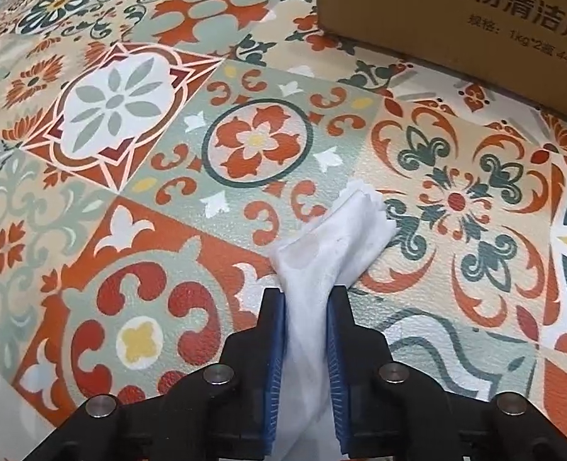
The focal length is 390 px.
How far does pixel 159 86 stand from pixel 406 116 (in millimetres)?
133

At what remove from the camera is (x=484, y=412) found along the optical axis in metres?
0.07

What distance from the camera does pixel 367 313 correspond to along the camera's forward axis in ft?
0.43

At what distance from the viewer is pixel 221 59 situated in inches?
8.04

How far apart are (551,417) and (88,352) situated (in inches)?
6.84

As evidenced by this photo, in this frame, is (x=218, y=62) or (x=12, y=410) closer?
(x=12, y=410)

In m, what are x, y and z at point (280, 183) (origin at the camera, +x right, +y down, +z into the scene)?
(-0.001, -0.019, 0.159)

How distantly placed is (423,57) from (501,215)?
9.7 centimetres

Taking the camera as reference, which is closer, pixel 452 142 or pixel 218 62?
pixel 452 142

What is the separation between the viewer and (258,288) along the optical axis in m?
0.14

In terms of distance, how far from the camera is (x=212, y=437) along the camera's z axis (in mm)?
69

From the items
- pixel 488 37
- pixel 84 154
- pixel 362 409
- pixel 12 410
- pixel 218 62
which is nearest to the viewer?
pixel 362 409

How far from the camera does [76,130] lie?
188 millimetres

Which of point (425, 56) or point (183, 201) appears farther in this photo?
point (425, 56)

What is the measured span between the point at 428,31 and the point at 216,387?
18.3cm

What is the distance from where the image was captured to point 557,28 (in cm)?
12.6

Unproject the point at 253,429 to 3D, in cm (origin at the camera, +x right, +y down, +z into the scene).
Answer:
(-0.6, 4.0, 7.1)

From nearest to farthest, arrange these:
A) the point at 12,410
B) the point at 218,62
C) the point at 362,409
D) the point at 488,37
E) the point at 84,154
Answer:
the point at 362,409 < the point at 12,410 < the point at 488,37 < the point at 84,154 < the point at 218,62

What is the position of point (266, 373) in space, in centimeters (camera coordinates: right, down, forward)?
(-0.4, 3.3, 8.5)

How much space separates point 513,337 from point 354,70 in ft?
0.49

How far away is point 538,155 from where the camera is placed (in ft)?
0.51

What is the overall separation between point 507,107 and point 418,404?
0.17 m

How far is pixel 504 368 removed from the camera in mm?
116
